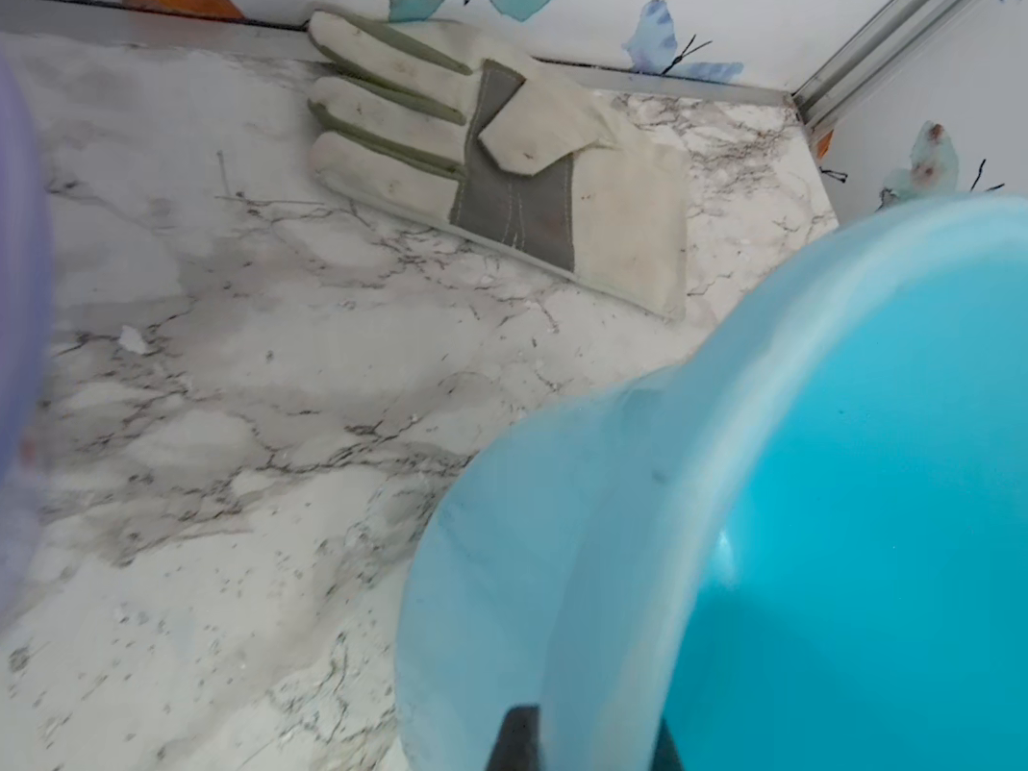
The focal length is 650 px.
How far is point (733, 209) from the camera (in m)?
0.49
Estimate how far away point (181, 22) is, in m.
0.33
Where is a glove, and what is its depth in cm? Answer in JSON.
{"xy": [465, 137], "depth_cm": 37.6}
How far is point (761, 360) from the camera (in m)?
0.07
